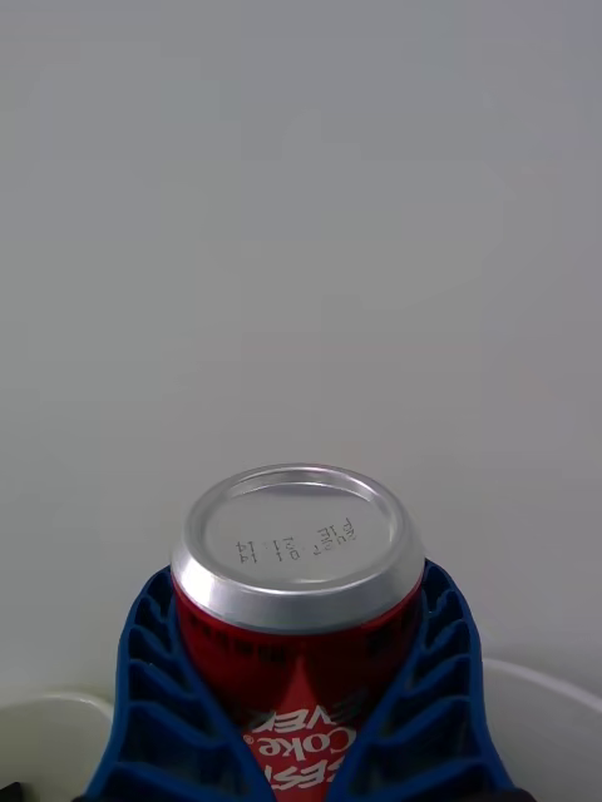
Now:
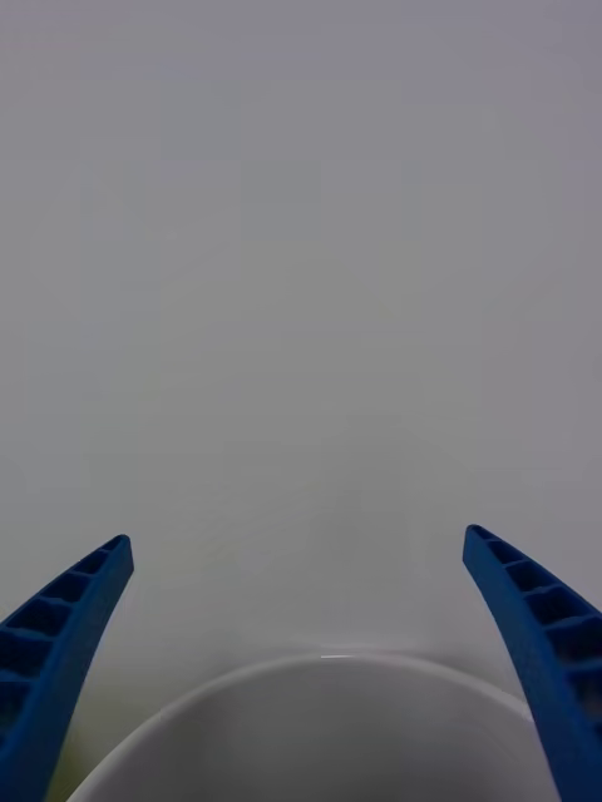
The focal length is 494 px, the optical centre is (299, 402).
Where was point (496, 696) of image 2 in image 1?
[553, 683]
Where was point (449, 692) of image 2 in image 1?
[512, 684]
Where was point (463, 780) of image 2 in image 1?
[538, 762]
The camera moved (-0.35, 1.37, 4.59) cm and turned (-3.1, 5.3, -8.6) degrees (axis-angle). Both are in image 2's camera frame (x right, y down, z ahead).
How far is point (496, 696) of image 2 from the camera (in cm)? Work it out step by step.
Match in image 1: (553, 683)
Lens distortion: small
Corrected for the turn = (553, 683) rotated by (3.1, -5.3, 8.6) degrees = (452, 668)
Disparity in x = 452 − 496 = -44 px
Pixels from centre = 452 − 299 = 153 px
Depth = (focal length × move right − pixels from centre × move ahead) / disparity = (494 × (-0.35) − 153 × 4.59) / (-44) = (-172.9 − 702.27) / (-44) = -875.17 / (-44) = 19.9 cm
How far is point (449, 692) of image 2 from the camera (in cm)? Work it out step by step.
Match in image 1: (512, 684)
Lens distortion: small
Corrected for the turn = (512, 684) rotated by (3.1, -5.3, 8.6) degrees = (415, 665)
Disparity in x = 415 − 449 = -34 px
Pixels from centre = 415 − 299 = 116 px
Depth = (focal length × move right − pixels from centre × move ahead) / disparity = (494 × (-0.35) − 116 × 4.59) / (-34) = (-172.9 − 532.44) / (-34) = -705.34 / (-34) = 20.7 cm
